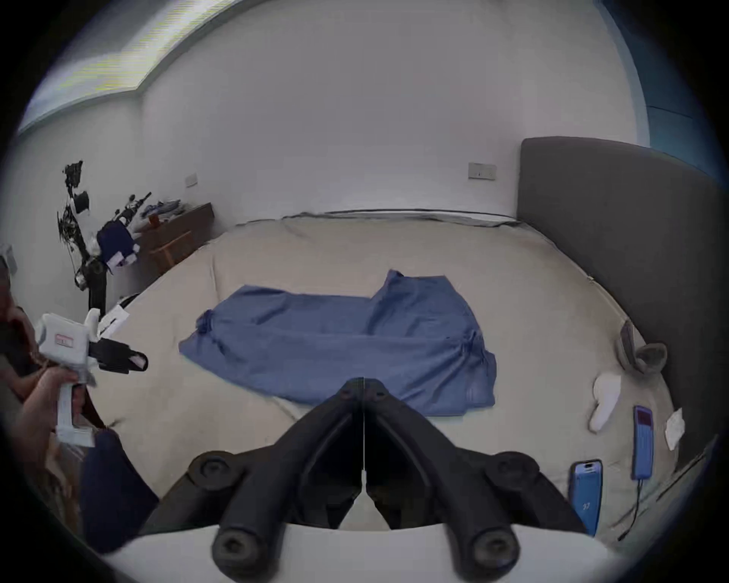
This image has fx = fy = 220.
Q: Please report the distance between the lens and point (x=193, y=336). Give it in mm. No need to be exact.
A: 446 mm.
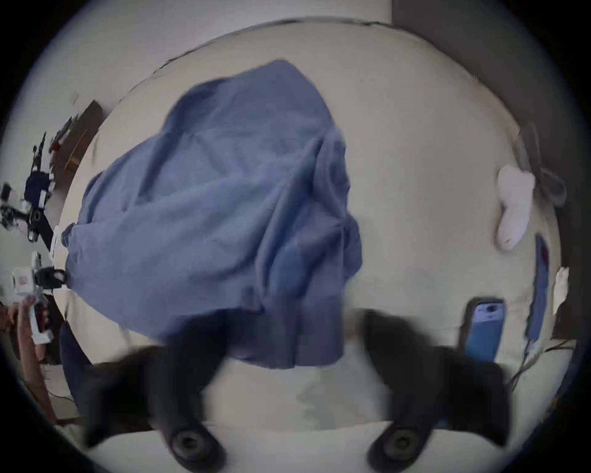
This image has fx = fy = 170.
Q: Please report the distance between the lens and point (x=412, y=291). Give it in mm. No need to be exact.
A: 139 mm.
